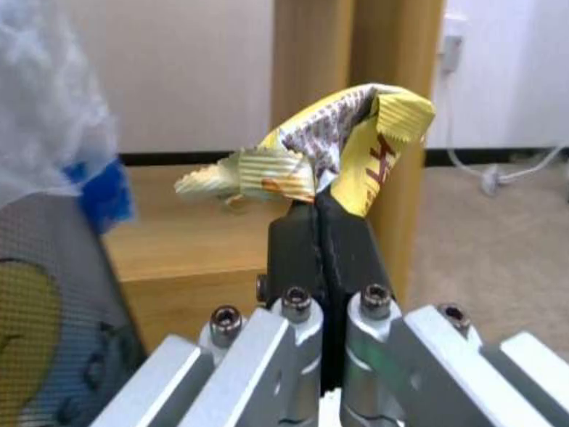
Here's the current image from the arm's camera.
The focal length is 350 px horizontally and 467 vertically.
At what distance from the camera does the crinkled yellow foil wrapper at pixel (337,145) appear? around 146 millimetres
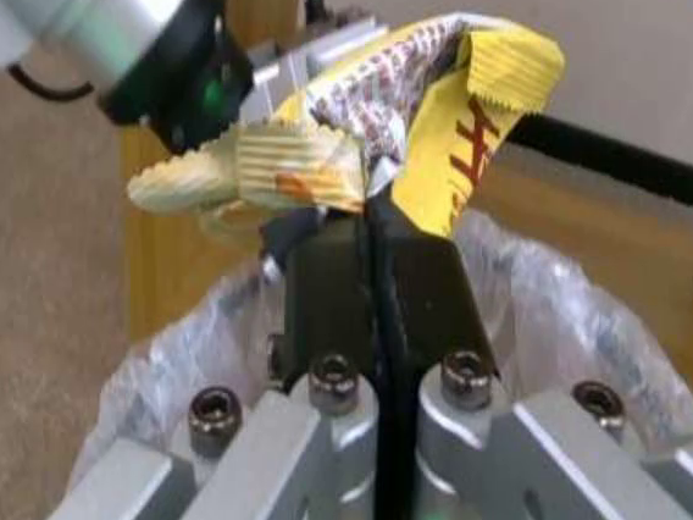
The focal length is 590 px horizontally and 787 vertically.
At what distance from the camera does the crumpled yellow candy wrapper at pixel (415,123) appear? around 152 millimetres
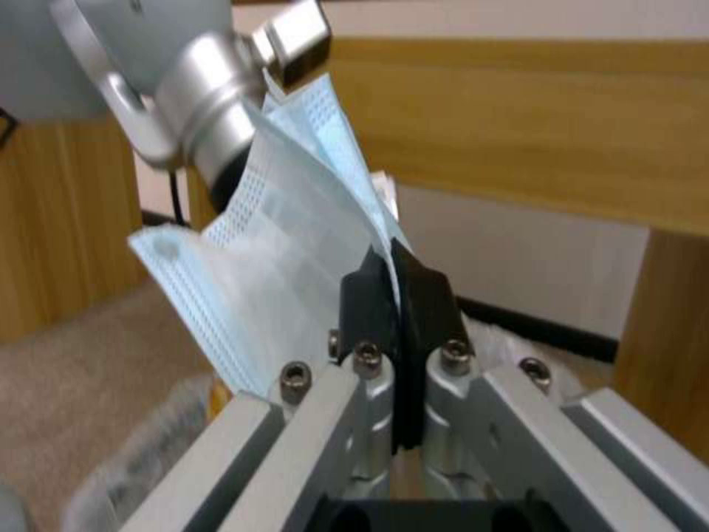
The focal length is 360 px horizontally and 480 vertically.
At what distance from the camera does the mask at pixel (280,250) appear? around 165 millimetres
